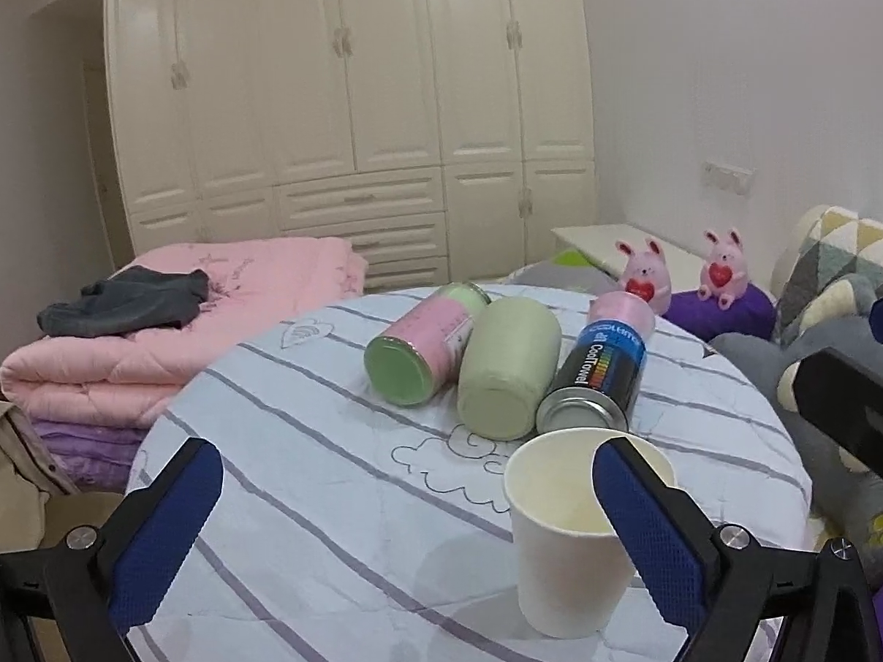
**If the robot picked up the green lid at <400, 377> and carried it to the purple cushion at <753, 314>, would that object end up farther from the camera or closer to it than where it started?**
farther

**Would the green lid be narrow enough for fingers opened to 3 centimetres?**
no

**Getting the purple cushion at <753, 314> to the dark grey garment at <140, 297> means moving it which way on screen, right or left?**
left

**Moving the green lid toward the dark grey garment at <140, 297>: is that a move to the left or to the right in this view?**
left

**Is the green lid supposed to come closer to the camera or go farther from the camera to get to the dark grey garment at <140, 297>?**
farther

